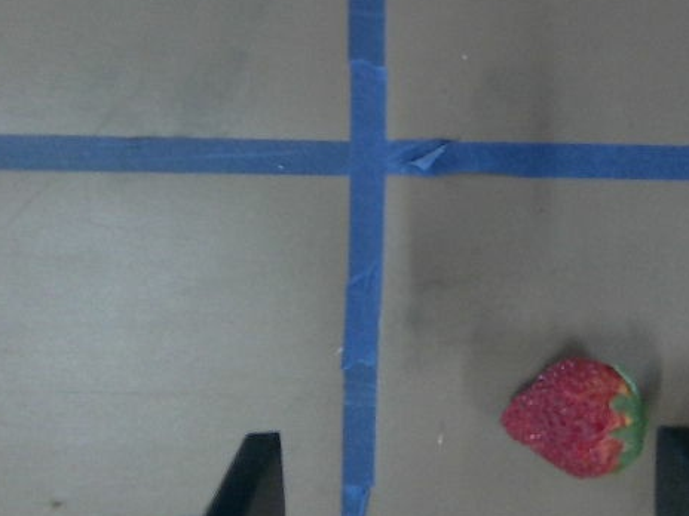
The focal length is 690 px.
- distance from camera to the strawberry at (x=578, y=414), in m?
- 0.184 m, roughly.
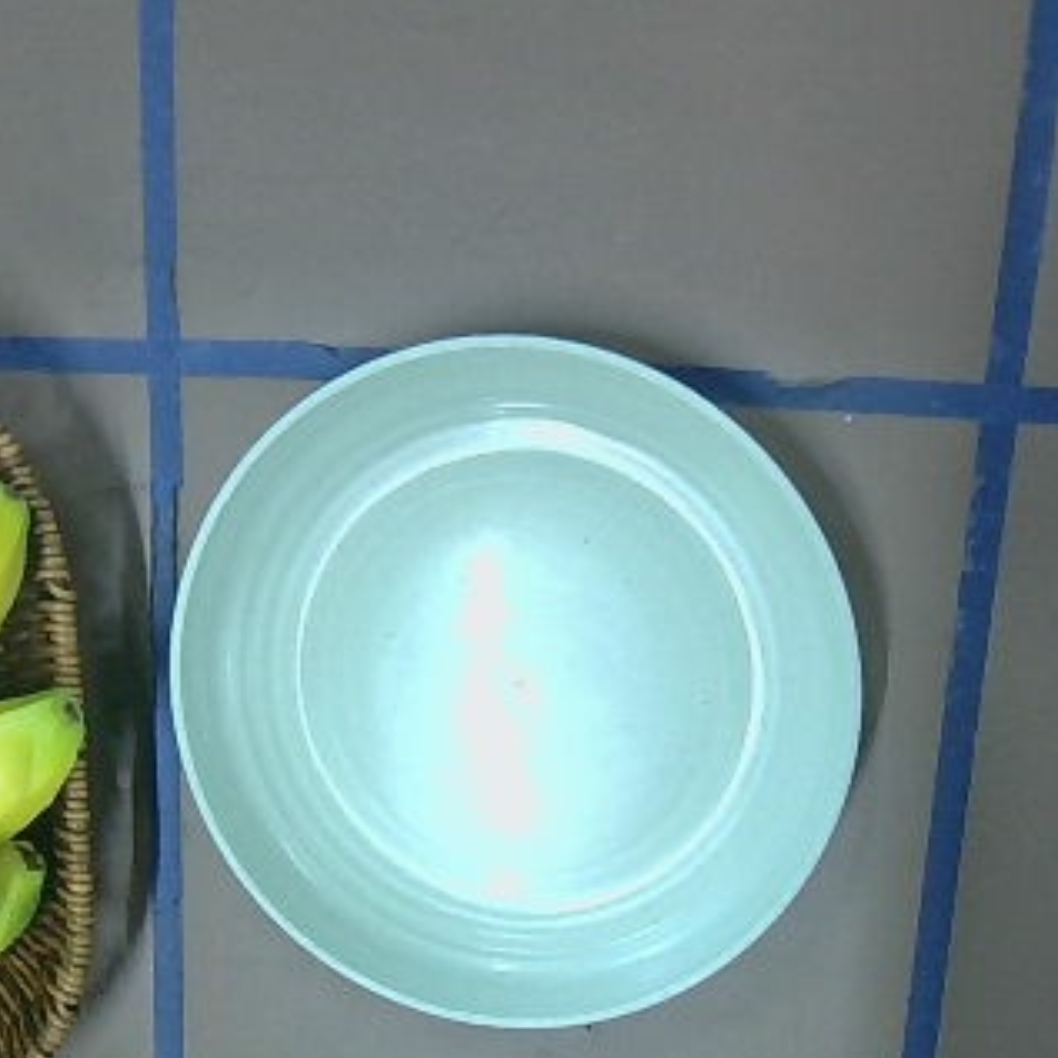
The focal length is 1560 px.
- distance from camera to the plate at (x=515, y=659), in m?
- 0.451 m, roughly.
